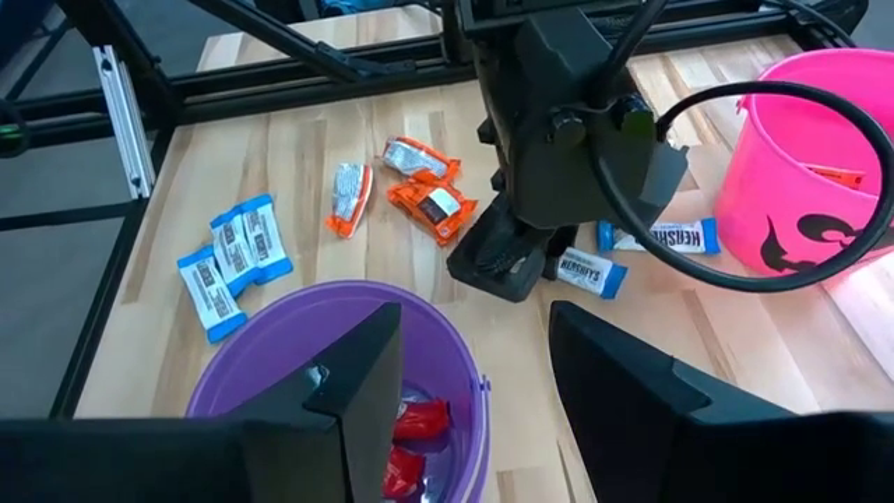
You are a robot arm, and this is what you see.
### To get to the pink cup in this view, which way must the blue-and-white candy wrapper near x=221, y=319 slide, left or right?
Right.

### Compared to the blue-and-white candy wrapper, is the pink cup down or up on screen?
Up.

